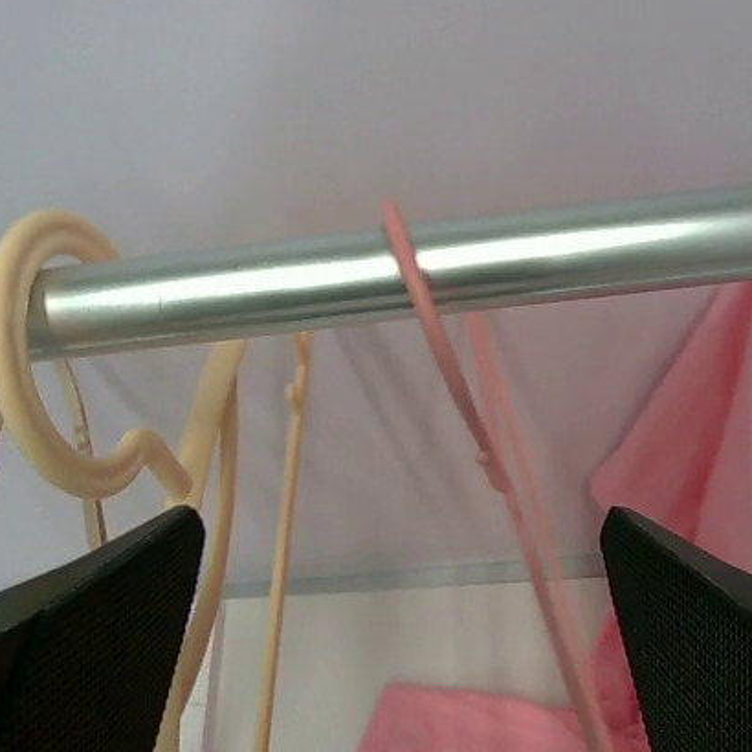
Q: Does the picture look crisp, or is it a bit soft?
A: The picture looks a bit soft and grainy rather than crisp.
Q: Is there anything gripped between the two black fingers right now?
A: No, nothing is gripped
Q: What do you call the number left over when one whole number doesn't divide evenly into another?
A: The remainder
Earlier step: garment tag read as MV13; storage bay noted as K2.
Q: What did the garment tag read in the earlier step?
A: MV13
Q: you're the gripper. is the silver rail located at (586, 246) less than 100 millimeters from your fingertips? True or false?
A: True
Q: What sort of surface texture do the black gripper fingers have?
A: A fine, grid-like texture
